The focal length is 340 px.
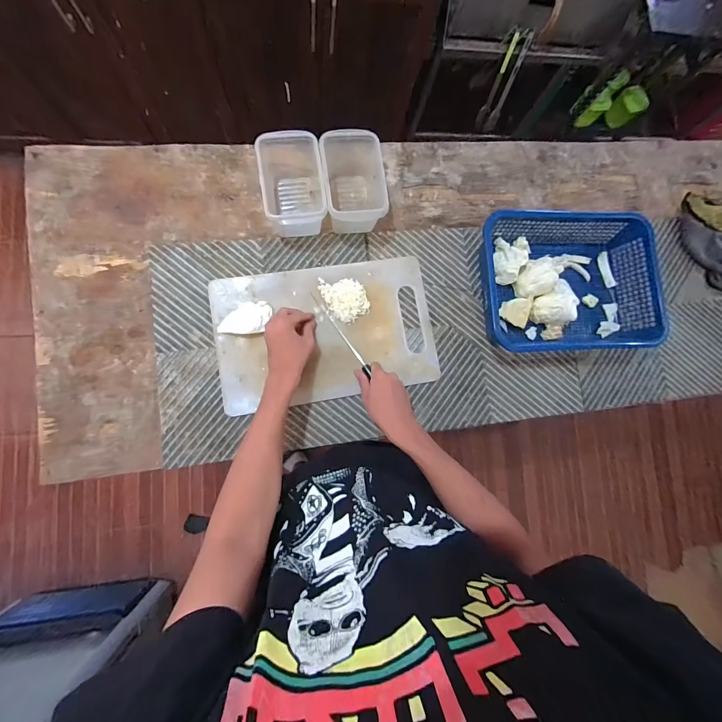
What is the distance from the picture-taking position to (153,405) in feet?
1.95

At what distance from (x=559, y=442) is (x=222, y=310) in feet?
5.64

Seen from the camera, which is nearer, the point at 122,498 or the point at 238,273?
the point at 238,273

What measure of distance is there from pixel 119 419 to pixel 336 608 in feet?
1.64

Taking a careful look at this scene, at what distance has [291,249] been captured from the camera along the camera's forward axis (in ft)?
2.12

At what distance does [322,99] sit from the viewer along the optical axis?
3.880 feet

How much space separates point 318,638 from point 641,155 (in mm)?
1063

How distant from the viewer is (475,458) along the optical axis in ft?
4.94

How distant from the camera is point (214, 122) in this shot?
1267 mm

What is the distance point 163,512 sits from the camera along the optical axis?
1.39 meters

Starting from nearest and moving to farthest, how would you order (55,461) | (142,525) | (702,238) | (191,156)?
(55,461)
(191,156)
(702,238)
(142,525)

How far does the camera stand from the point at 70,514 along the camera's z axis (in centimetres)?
134.8

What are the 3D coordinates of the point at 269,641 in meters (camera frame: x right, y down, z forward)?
(-0.074, 0.226, 0.273)

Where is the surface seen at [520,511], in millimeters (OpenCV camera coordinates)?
(769, 722, 1626)

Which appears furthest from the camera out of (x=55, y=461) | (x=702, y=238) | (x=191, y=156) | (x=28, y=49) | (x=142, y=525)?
(x=142, y=525)

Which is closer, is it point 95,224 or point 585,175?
point 95,224

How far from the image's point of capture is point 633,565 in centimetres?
174.9

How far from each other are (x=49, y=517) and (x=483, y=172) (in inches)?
75.04

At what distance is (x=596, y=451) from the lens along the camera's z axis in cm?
170.3

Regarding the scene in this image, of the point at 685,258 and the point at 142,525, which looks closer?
the point at 685,258

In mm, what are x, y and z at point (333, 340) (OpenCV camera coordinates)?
(-51, -38, 628)

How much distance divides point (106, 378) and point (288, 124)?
1.16 metres

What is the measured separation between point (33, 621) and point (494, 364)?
1551 mm
